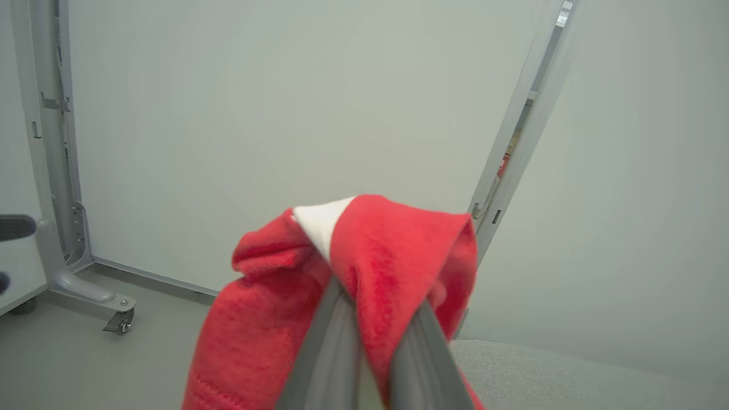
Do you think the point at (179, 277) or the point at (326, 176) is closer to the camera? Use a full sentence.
Checking the point at (179, 277) against the point at (326, 176), the one with less depth is the point at (326, 176).
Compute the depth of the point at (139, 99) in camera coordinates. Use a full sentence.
The camera sees the point at (139, 99) at a depth of 61.2 centimetres.
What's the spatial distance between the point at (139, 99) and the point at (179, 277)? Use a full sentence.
The vector from the point at (139, 99) to the point at (179, 277) has a length of 46.2 centimetres.
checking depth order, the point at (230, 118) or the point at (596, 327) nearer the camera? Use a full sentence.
Between the point at (230, 118) and the point at (596, 327), the one closer to the camera is the point at (230, 118).
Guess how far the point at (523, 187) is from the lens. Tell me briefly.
The point at (523, 187) sits 62.0 centimetres from the camera.
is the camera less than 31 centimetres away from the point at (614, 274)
no
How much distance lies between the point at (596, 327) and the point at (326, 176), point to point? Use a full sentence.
Measured point to point, the point at (596, 327) and the point at (326, 176) are 80.3 centimetres apart.
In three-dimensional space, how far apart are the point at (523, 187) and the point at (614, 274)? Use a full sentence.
Taking depth into account, the point at (523, 187) and the point at (614, 274) are 33.4 centimetres apart.
